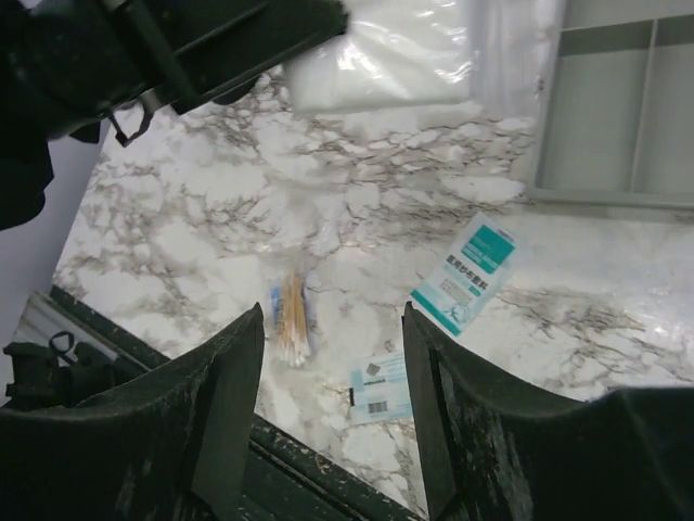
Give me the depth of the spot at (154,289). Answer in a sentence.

It's roughly 58.3 cm from the lens.

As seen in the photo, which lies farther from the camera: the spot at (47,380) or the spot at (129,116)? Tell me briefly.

the spot at (129,116)

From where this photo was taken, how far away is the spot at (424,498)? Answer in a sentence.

The camera is 35.9 cm from the spot at (424,498).

